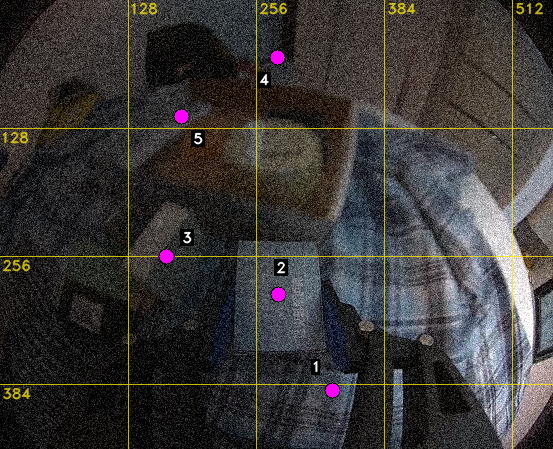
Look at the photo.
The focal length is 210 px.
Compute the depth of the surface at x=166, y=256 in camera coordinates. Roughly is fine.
10 centimeters
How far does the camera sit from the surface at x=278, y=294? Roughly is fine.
11 centimeters
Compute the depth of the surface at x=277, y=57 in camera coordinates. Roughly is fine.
305 centimeters
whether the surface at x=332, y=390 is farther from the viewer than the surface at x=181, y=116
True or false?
false
